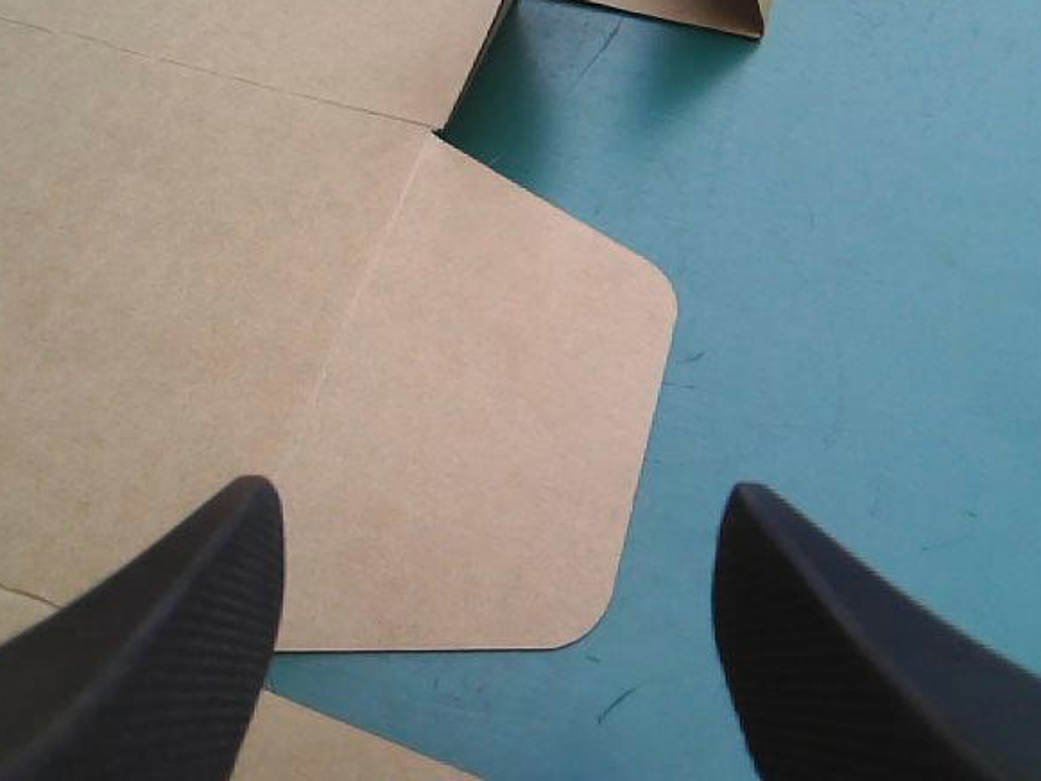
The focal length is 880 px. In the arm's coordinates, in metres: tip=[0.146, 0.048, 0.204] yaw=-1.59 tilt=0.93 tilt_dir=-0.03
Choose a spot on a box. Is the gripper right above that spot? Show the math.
Box: at (475, 441)
Spot straight below the gripper: (483, 699)
Error right in the image ≈ -0.003 m
Error up in the image ≈ 0.069 m
Image right, in the arm's axes = (cos(yaw), sin(yaw)) = (cos(-1.59), sin(-1.59)) = (-0.019, -1.000)
Image up, in the arm's axes = (-sin(yaw), cos(yaw)) = (1.000, -0.019)
Move = error right × image right + error up × image up = -0.003 × (-0.019, -1.000) + 0.069 × (1.000, -0.019) = (0.069, 0.002) m
Target = tip + move = (0.146, 0.048) + (0.069, 0.002) = (0.215, 0.050) m
Distance to move = √(0.069² + 0.002²) = 0.069 m
Lined up (within 0.02 m)? 0.069 ≥ 0.02, so no
